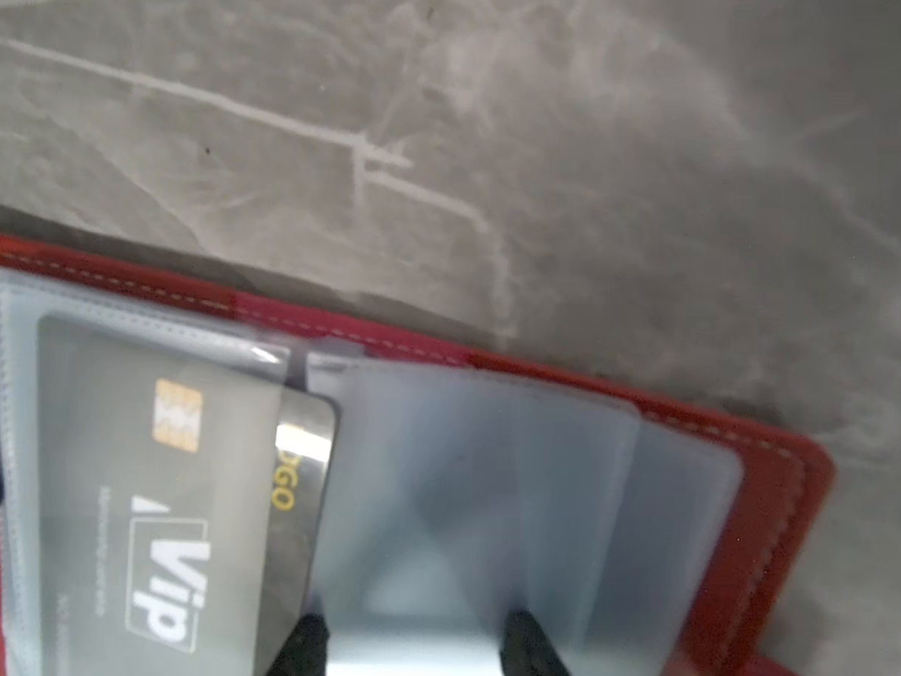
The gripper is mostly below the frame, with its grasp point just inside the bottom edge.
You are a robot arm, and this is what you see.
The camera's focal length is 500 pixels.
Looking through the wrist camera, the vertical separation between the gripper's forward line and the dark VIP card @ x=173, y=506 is 21 millimeters up.
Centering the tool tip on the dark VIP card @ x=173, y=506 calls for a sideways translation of 45 millimeters to the left.
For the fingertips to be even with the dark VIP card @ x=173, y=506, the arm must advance 11 millimeters.
